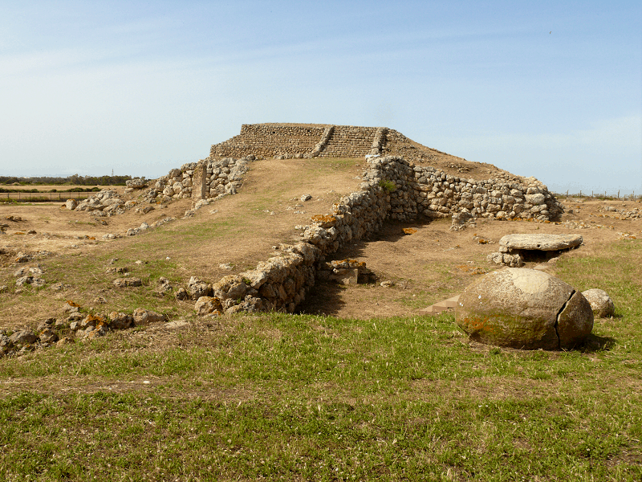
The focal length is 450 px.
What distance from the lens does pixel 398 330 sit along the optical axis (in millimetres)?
9578

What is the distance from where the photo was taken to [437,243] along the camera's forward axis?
21.1 meters

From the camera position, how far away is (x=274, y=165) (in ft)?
93.6

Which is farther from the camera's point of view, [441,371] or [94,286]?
[94,286]

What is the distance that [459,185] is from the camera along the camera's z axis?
87.7 feet

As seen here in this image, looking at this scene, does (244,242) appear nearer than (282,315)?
No

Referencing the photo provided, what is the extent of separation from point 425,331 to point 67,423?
679 cm

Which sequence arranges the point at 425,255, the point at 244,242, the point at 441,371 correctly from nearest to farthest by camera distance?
the point at 441,371 < the point at 244,242 < the point at 425,255

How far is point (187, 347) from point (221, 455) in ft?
11.3

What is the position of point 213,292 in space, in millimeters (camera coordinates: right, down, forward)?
(-2611, 1252, 10773)

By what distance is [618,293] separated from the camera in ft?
40.5

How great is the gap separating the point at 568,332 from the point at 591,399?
2077 mm

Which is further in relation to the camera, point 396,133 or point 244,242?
point 396,133

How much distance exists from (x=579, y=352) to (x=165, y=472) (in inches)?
290

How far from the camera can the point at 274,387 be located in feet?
22.6

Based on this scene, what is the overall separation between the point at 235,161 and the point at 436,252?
14.8m

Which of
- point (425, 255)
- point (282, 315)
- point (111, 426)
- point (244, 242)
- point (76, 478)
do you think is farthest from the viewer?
point (425, 255)

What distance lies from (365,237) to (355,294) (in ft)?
26.1

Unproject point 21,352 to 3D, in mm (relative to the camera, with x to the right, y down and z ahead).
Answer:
(-5416, 2008, 8047)

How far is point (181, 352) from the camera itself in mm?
8039

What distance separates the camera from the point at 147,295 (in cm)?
1061

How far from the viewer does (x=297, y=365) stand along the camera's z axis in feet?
25.1

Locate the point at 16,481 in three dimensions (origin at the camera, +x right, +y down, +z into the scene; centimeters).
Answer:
(-316, 249, 462)
